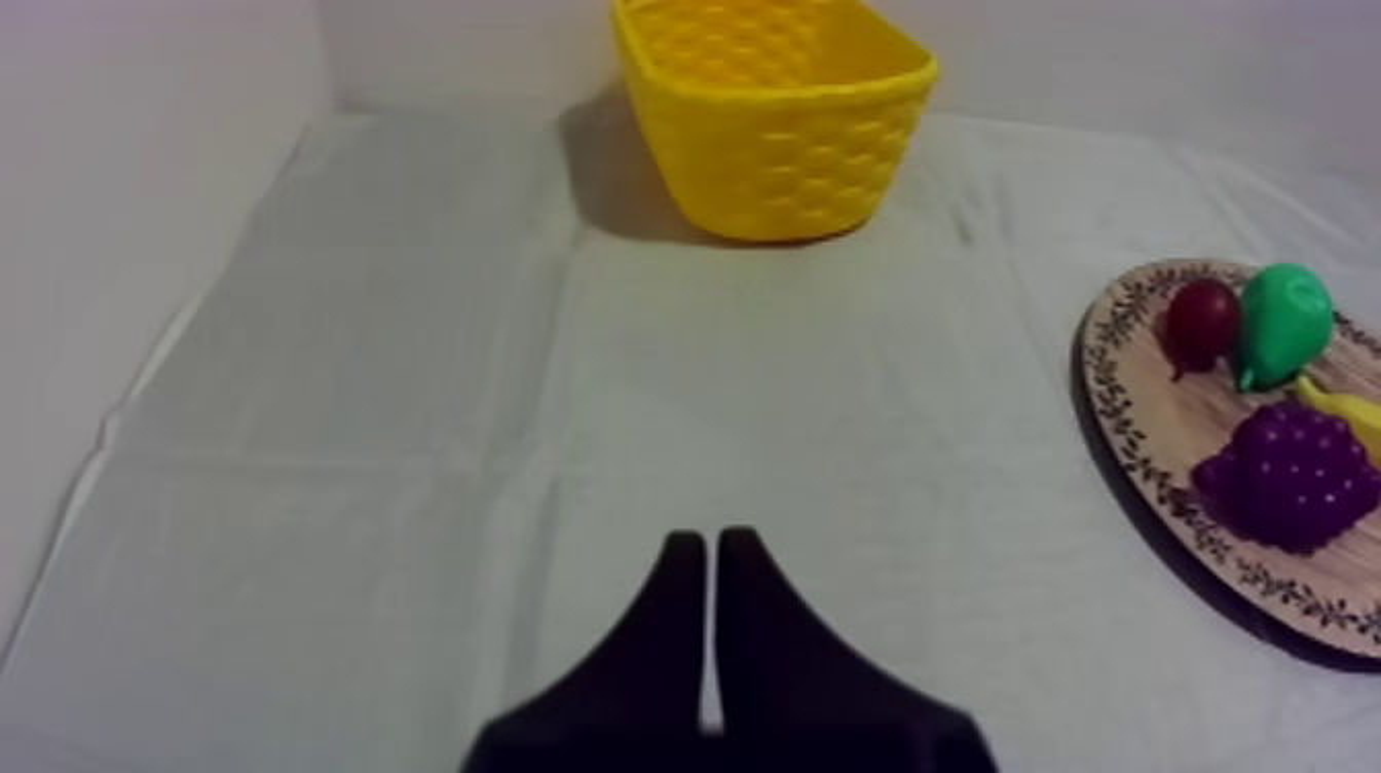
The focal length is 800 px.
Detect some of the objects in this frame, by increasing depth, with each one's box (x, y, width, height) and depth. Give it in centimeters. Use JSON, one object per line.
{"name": "purple toy grapes", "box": [1192, 401, 189, 152], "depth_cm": 29.9}
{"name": "yellow toy banana", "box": [1297, 374, 84, 93], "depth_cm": 34.5}
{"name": "round wooden plate", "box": [1081, 259, 300, 401], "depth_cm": 37.6}
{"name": "green toy pear", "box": [1237, 263, 97, 128], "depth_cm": 38.3}
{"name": "red toy fruit", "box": [1165, 278, 76, 100], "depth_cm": 39.9}
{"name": "yellow plastic basket", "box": [612, 0, 327, 241], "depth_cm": 42.3}

